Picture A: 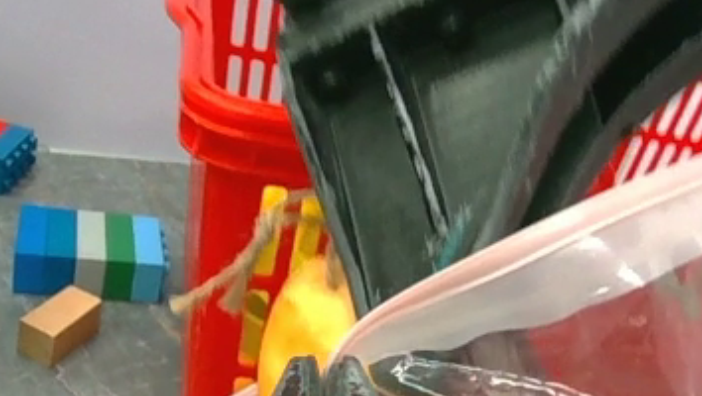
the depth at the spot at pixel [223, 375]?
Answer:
about 14.4 inches
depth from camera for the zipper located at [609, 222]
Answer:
about 5.4 inches
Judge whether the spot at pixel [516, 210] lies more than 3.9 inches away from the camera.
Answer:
yep
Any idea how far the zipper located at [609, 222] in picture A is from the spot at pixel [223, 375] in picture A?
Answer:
about 10.2 inches
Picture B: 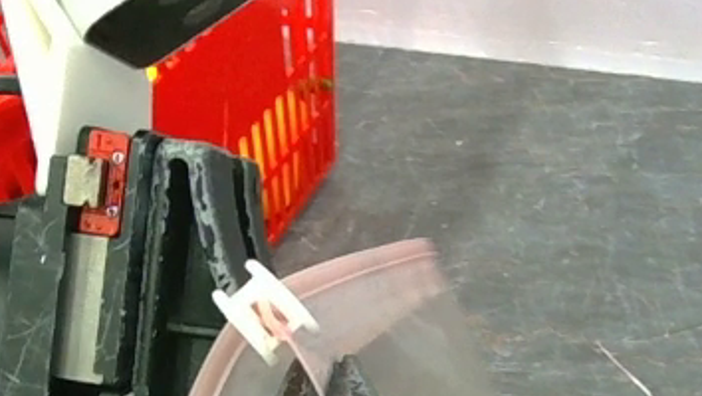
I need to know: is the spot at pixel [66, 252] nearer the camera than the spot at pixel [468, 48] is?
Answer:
yep
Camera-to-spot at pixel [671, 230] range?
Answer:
about 21.9 inches
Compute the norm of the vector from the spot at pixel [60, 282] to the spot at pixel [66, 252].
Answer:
about 0.2 inches
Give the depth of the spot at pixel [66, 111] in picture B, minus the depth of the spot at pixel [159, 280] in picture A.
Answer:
-16.3 inches
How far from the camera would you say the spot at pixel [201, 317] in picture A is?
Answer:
about 13.8 inches
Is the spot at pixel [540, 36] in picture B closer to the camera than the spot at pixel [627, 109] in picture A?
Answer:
nope
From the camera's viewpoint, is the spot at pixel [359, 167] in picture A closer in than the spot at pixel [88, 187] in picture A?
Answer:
yep
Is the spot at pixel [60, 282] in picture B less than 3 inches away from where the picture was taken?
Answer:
nope
